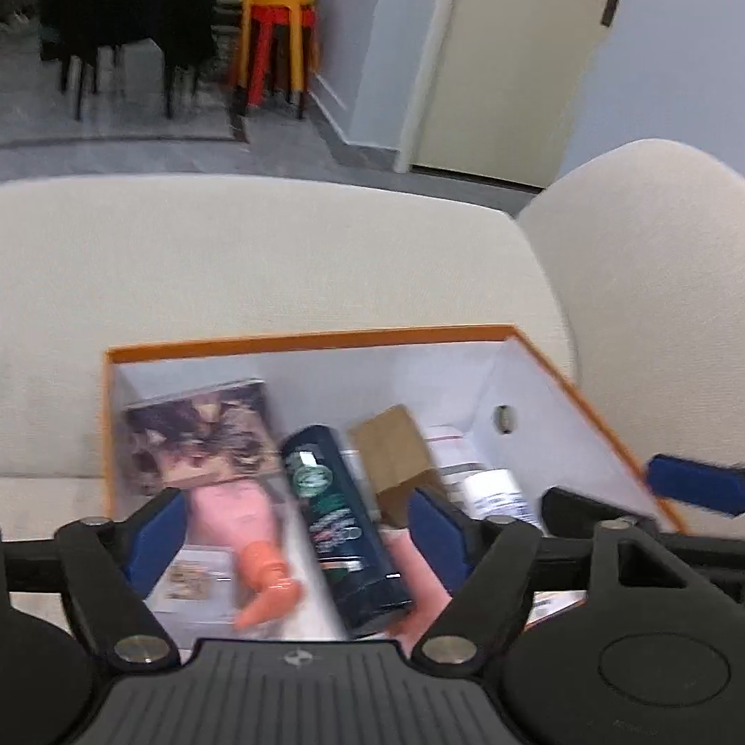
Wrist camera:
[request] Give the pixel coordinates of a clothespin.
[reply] Not in frame
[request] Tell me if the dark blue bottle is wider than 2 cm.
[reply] Yes
